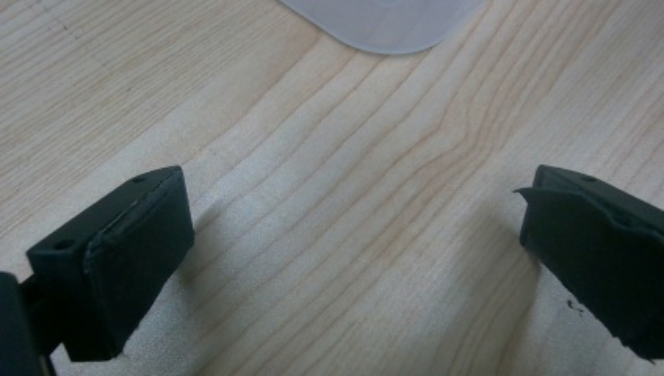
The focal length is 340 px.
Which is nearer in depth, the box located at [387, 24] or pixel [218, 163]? The nearer to the camera, of the box located at [387, 24] and pixel [218, 163], is pixel [218, 163].
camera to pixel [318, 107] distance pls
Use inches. Looking through the camera, pixel [318, 107] is about 4 inches away.
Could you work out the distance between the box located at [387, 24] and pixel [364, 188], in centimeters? A string stretched from the box located at [387, 24] to pixel [364, 188] would measure 7 centimeters.
